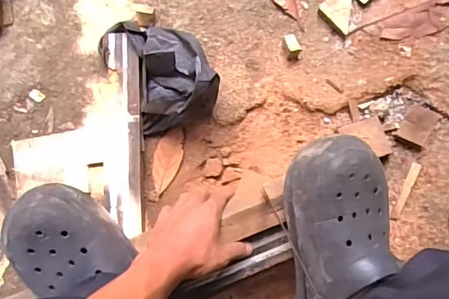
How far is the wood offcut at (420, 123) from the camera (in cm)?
65.9
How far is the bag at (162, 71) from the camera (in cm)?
67.6
